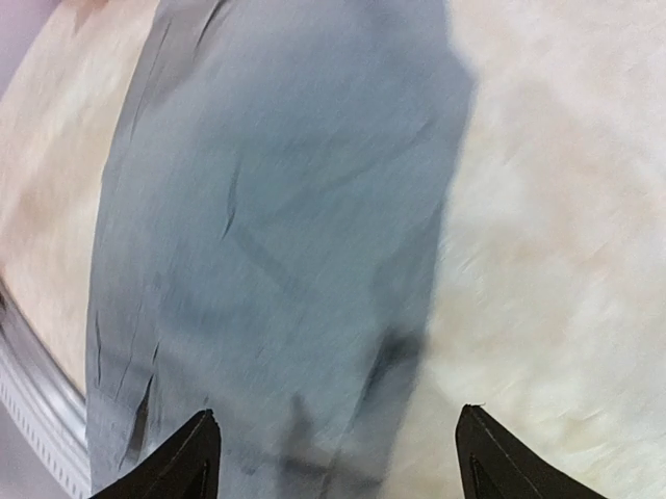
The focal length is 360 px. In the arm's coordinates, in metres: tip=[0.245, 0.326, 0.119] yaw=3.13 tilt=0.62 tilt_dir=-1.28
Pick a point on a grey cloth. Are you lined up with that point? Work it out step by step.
Grey cloth: pixel (278, 172)
Where the gripper would land if it went straight down: (376, 367)
Gap right in the image ≈ -0.058 m
Gap up in the image ≈ 0.122 m
Image right, in the arm's axes = (cos(yaw), sin(yaw)) = (cos(3.13), sin(3.13)) = (-1.000, 0.012)
Image up, in the arm's axes = (-sin(yaw), cos(yaw)) = (-0.012, -1.000)
Move = gap right * image right + gap up * image up = -0.058 * (-1.000, 0.012) + 0.122 * (-0.012, -1.000) = (0.057, -0.123) m
Target = tip + move = (0.245, 0.326) + (0.057, -0.123) = (0.302, 0.203) m
Length of the move = sqrt(0.057^2 + (-0.123)^2) = 0.136 m
Lined up (within 0.02 m)? 0.136 >= 0.02, so no
